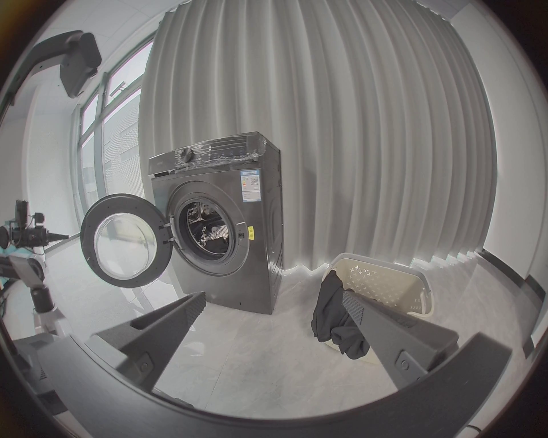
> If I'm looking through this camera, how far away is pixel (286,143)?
The depth is 81.8 cm.
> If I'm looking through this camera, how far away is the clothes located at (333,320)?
The depth is 37.9 cm.
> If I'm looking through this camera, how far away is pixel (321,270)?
The depth is 105.7 cm.
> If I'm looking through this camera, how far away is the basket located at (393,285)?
The depth is 49.0 cm.
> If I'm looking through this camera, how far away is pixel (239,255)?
The depth is 60.9 cm.
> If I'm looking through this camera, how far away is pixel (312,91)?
The depth is 68.1 cm.
